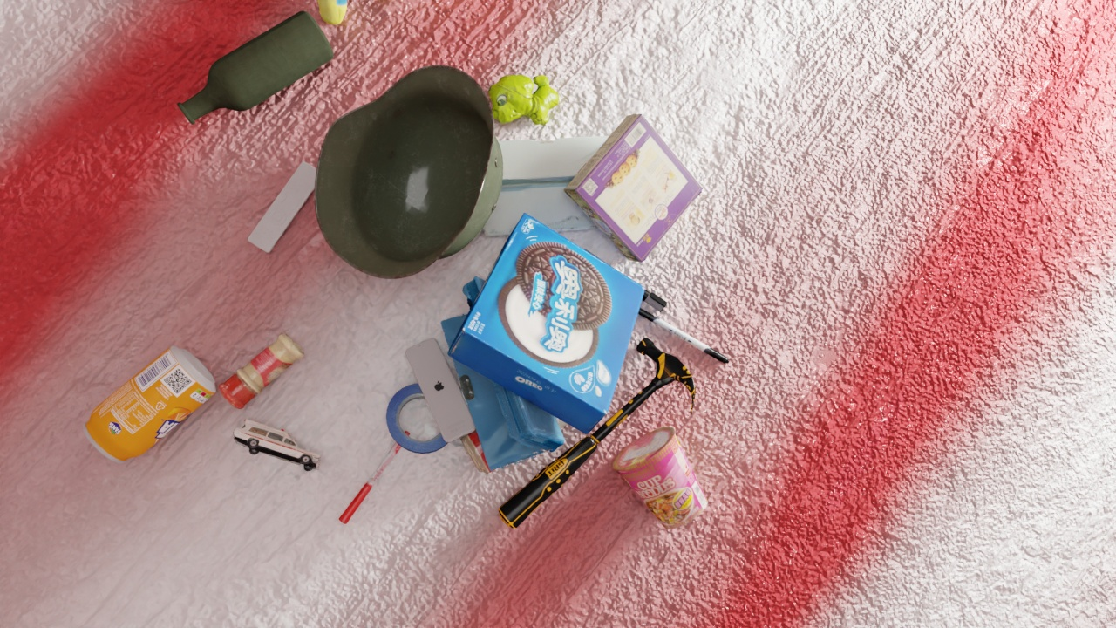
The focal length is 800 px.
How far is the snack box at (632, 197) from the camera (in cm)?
110.0
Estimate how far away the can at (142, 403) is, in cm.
98.9
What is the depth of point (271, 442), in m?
1.008
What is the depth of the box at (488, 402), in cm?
102.2
